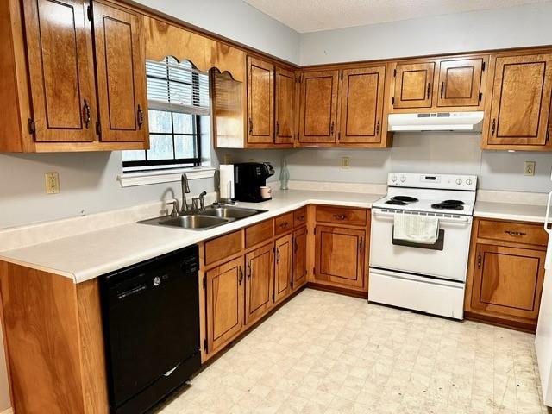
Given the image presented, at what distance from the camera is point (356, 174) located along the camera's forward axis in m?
3.91

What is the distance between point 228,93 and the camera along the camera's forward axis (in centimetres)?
304

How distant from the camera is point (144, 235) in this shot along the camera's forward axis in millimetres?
2100

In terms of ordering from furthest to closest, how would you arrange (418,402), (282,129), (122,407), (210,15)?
(282,129) > (210,15) > (418,402) > (122,407)

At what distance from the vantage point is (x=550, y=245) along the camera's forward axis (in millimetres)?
2195

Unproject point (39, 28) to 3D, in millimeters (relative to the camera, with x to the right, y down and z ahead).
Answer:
(-978, -740, 1585)

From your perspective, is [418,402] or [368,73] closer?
[418,402]

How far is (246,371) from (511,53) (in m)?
3.01

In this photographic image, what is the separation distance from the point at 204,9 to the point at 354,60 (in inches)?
61.0

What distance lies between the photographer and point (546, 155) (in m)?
3.12

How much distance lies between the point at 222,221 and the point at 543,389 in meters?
2.07

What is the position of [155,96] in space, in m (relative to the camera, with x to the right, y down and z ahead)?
(-0.83, -0.76, 2.64)

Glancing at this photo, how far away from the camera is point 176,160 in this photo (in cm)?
294

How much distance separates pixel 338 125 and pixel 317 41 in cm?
81

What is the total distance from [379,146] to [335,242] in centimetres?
96

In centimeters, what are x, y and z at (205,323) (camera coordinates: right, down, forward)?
(-42, 69, 229)

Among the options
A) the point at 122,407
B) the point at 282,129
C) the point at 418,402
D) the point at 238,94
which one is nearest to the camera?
the point at 122,407

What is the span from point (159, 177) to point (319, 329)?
63.9 inches

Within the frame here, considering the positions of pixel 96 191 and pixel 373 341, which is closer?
pixel 96 191

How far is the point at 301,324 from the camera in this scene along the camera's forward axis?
117 inches

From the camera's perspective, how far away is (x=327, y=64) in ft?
11.8

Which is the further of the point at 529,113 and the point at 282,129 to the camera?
the point at 282,129

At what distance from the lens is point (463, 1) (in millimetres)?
2822
